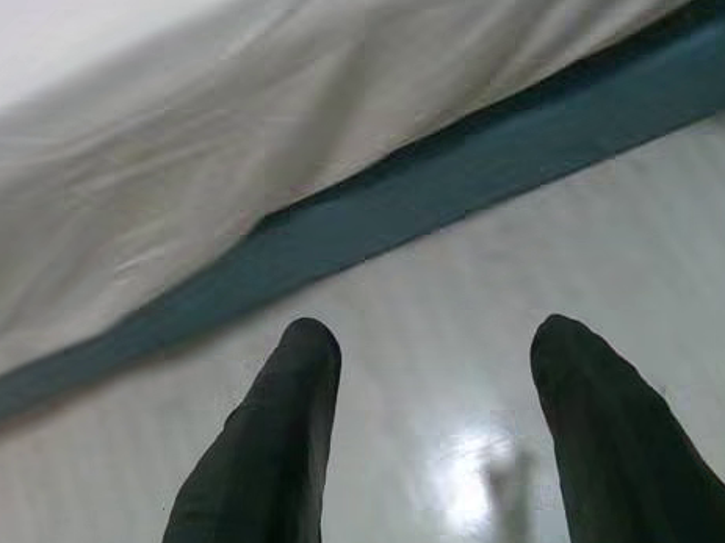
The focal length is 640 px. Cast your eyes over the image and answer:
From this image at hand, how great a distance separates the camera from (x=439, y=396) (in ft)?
2.291

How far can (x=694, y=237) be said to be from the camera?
2.292 feet

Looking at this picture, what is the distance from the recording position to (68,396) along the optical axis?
0.815 m

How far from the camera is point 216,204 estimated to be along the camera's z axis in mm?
515

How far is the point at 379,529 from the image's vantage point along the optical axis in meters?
0.667

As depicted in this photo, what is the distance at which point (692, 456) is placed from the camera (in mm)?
70

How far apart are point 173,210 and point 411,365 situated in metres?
0.330

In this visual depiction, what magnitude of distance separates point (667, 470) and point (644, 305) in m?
0.672

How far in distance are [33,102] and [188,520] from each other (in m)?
0.410

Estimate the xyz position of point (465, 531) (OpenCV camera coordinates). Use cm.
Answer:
(10.5, 26.4, 64.7)

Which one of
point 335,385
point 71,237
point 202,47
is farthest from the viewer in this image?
point 71,237

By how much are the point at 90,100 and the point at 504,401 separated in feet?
1.606

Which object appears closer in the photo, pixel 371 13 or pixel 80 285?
pixel 371 13

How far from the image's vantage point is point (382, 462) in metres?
0.689

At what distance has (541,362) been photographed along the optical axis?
0.100 m

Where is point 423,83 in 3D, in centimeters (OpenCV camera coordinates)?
(4.5, -13.9, 47.9)

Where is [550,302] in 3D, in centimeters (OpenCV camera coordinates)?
(20.7, 3.5, 70.5)

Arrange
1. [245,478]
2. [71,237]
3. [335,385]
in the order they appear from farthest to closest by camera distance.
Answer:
[71,237]
[335,385]
[245,478]

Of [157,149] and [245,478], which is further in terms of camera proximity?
[157,149]

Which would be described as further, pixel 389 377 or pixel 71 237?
pixel 389 377

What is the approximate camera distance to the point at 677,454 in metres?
0.069

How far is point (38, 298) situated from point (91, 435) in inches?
12.23

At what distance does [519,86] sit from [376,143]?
13.0cm
